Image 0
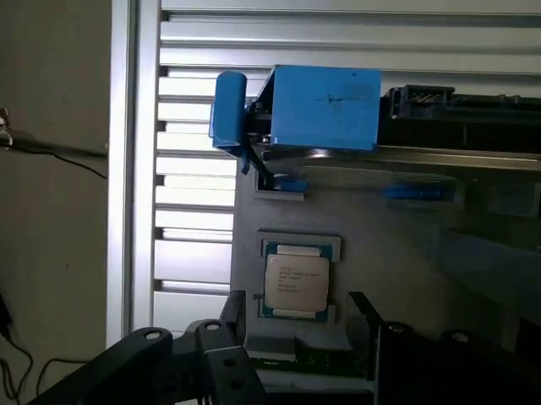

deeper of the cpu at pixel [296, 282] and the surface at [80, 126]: The surface at [80, 126]
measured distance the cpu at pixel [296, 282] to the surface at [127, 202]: 5.4 inches
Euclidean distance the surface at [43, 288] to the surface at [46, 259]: 4.2 inches
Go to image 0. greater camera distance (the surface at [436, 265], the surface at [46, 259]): The surface at [46, 259]
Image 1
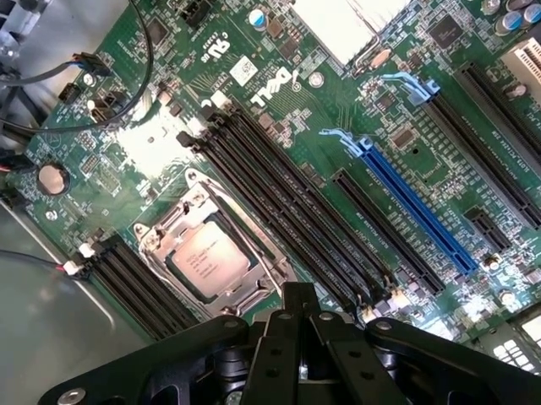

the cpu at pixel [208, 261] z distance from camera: 8.4 inches
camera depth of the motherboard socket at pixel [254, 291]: 8.4 inches
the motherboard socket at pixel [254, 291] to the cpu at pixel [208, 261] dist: 1.4 inches
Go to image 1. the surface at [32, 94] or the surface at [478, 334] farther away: The surface at [32, 94]
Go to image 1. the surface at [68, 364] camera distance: 7.9 inches
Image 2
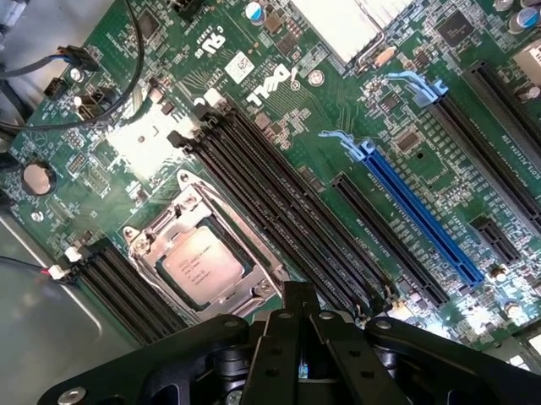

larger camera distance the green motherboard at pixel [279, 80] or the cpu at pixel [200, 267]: The cpu
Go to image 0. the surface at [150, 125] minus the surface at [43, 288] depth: -36.0 inches
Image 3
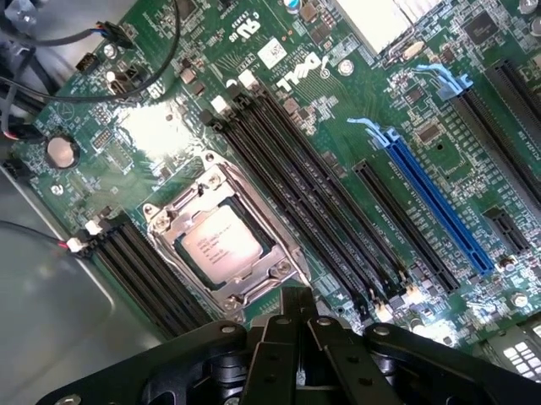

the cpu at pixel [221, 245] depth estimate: 8.2 inches
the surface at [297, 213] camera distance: 7.9 inches
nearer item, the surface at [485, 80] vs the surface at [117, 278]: The surface at [485, 80]
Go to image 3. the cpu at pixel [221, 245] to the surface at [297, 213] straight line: 2.0 inches
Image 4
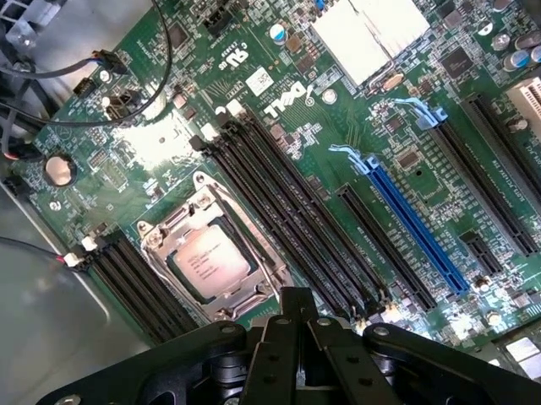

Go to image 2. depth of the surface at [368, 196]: 7.1 inches
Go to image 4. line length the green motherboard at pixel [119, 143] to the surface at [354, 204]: 6.2 inches
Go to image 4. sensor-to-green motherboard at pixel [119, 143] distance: 8.7 inches
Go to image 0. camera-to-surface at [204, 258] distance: 9.7 inches
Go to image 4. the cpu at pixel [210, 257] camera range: 8.5 inches
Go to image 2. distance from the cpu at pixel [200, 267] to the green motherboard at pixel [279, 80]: 4.6 inches
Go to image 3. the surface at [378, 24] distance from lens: 6.4 inches
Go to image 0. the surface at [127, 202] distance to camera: 9.8 inches
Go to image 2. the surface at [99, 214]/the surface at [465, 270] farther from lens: The surface at [99, 214]
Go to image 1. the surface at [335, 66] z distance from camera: 7.0 inches
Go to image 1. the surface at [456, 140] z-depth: 6.7 inches
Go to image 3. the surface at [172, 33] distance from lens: 7.6 inches
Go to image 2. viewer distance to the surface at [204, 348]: 3.7 inches
